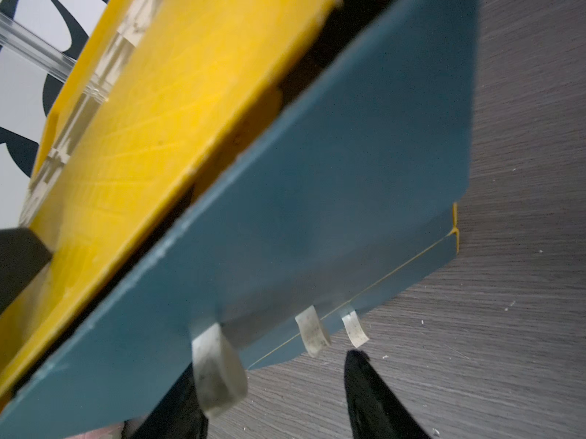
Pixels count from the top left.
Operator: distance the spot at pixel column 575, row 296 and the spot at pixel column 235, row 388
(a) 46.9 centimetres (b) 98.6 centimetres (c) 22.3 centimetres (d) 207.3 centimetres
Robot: c
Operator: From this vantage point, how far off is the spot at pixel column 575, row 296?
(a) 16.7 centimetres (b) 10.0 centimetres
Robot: a
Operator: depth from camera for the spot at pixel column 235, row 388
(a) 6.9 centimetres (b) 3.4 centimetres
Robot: a
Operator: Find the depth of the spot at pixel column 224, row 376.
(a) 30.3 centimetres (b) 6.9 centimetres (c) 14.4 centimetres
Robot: b
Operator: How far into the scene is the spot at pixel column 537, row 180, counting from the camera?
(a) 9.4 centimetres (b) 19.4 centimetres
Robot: b
